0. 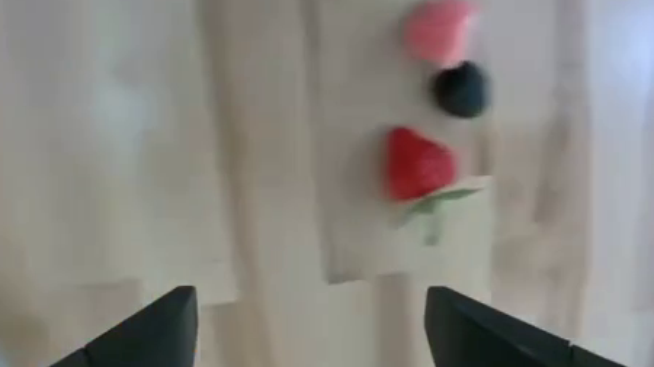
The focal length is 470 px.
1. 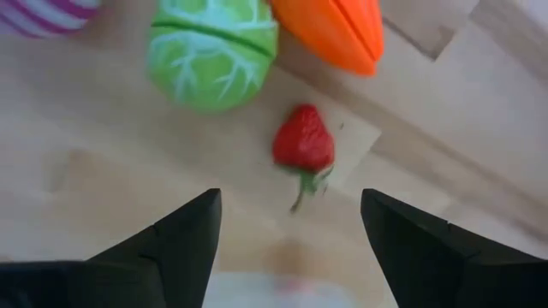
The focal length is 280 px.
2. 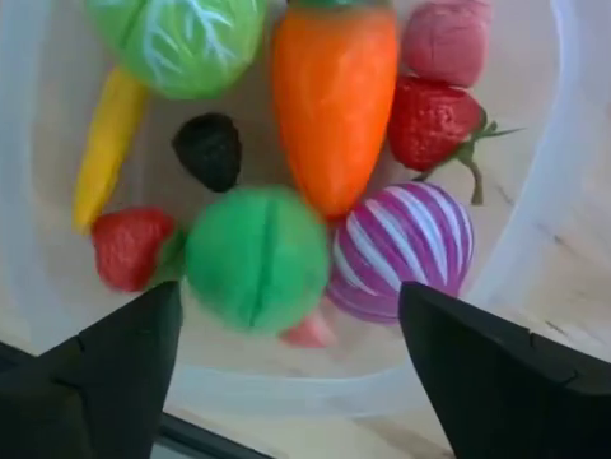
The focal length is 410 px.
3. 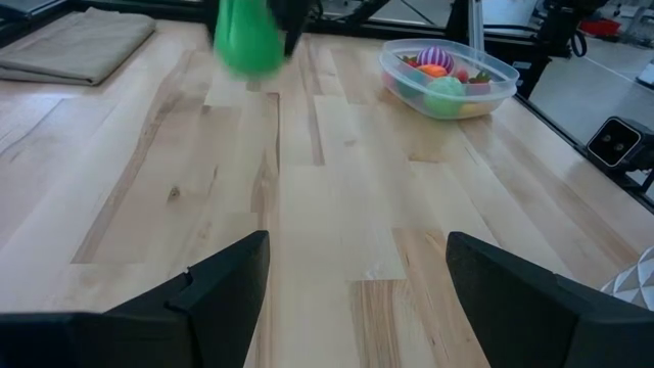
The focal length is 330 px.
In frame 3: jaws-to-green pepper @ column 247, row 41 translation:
6.5 cm to the left, 7.2 cm up, 14.0 cm forward
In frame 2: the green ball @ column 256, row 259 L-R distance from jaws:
1.3 cm to the left
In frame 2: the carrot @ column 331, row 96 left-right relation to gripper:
right
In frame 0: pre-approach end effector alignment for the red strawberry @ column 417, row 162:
5.2 cm to the right, 0.8 cm up
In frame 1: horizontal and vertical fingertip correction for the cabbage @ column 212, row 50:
3.1 cm to the left, 5.6 cm up
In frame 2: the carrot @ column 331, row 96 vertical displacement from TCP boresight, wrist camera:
5.0 cm up
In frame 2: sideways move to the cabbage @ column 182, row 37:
3.3 cm to the left
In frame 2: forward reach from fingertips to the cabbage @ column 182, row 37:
2.8 cm
